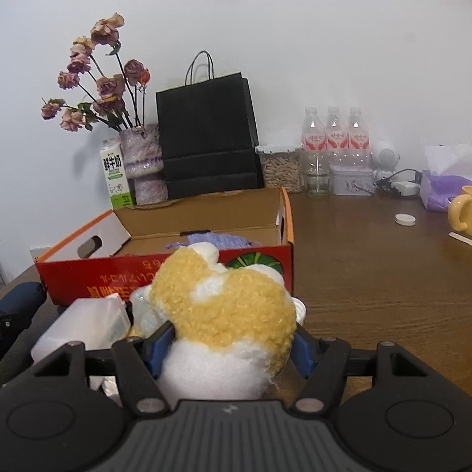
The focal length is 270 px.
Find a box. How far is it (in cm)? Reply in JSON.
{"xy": [104, 269], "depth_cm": 28.0}
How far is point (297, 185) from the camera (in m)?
0.668
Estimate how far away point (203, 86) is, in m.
0.591
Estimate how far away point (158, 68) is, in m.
0.669
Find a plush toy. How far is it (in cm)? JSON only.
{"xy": [234, 318], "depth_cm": 10.8}
